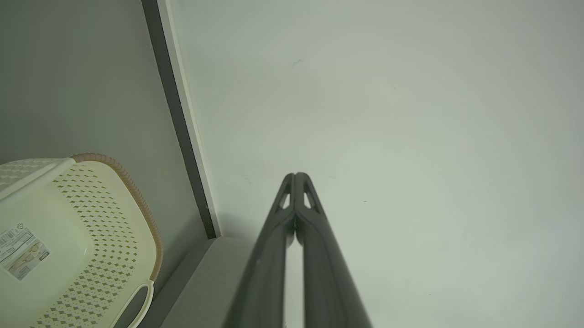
Q: Under 300 mm from the camera, point [443, 130]? True or false?
A: false
Q: What depth would a depth sensor at the camera report for point [484, 82]?
A: around 403 mm
Q: What distance separates point [357, 55] from the camera?
A: around 441 mm
Q: Looking at this photo, what's the depth of point [100, 113]?
A: around 424 mm
